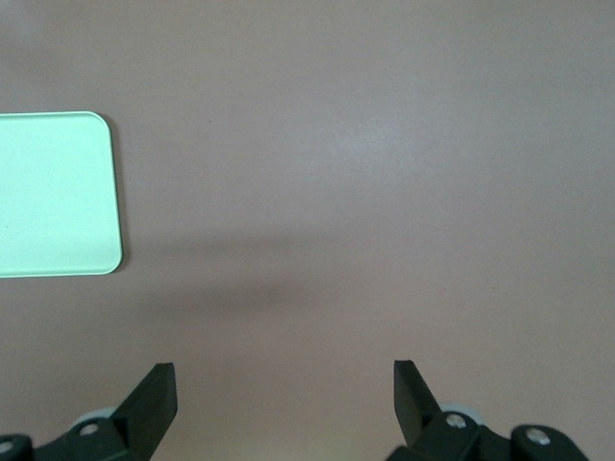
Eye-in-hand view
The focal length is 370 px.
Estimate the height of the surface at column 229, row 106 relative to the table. About 0.0 cm
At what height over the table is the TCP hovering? About 46.3 cm
